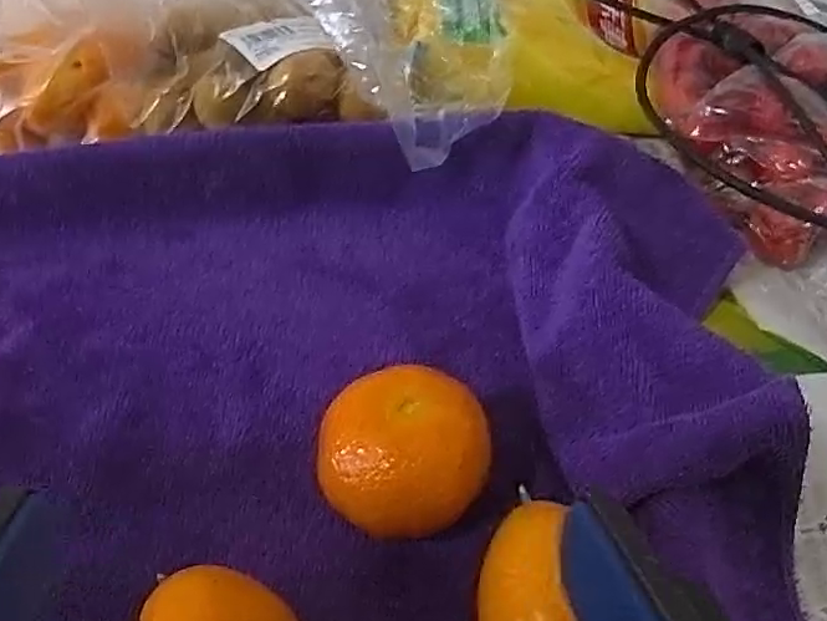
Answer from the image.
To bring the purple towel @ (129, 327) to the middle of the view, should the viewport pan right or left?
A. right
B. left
B.
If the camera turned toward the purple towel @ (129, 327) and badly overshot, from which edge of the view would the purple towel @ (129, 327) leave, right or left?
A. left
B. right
B.
